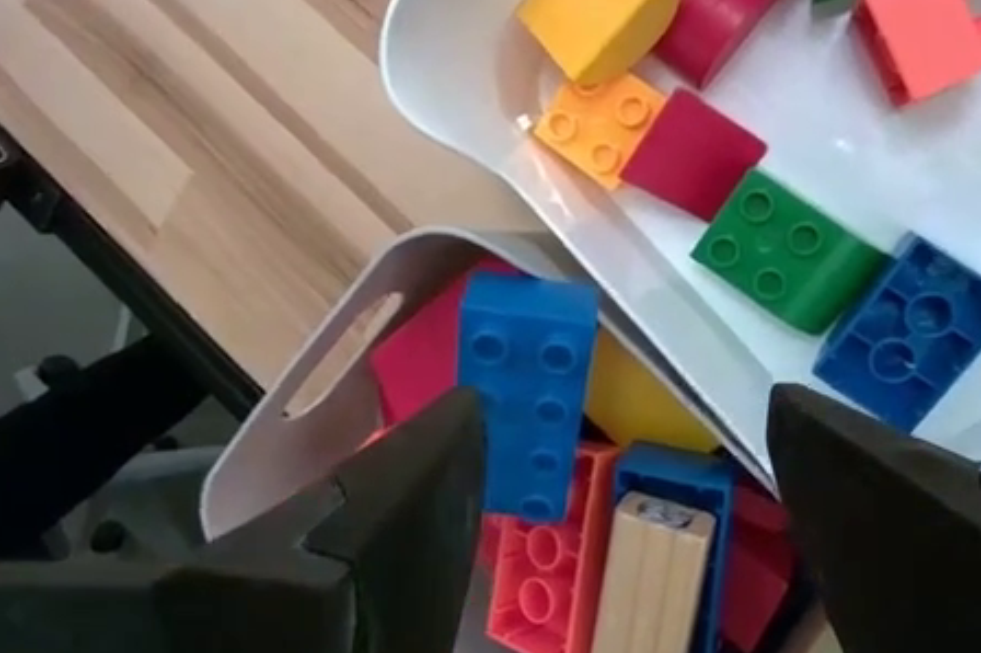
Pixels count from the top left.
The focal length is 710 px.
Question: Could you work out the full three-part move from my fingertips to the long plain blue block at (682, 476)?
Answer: I'd say 0.7in right, 2.4in down and 2.8in forward.

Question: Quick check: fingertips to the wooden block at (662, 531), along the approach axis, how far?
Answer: The wooden block at (662, 531) is 2.3in ahead.

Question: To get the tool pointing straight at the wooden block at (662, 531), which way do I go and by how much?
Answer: Move 0.5in right and 2.7in down to align with the wooden block at (662, 531).

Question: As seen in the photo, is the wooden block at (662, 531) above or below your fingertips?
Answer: In the photo, the wooden block at (662, 531) is below the fingertips.

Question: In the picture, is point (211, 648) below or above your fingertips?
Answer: In the picture, point (211, 648) is below the fingertips.

